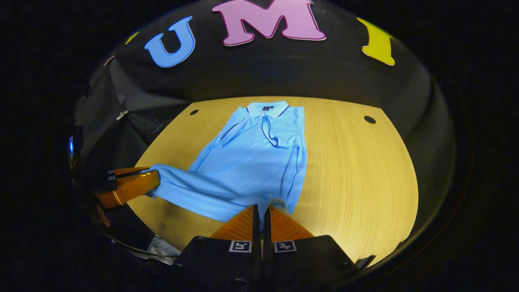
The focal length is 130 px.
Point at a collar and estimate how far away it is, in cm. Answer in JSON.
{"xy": [280, 106], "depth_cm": 52.3}
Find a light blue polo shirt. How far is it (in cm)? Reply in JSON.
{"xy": [247, 169], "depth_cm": 32.4}
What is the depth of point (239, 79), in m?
0.511
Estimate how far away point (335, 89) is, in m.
0.453
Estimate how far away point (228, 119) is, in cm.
51.7
